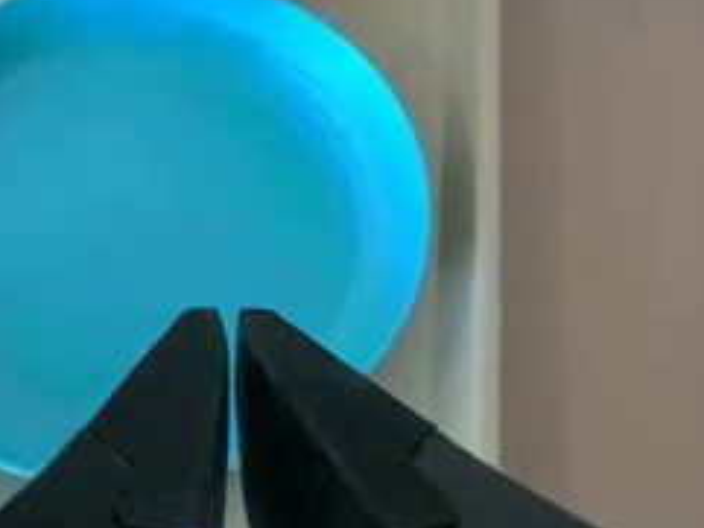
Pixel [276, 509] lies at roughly nine centimetres from the camera.
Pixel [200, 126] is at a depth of forty-four centimetres.
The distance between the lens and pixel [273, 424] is eight centimetres.
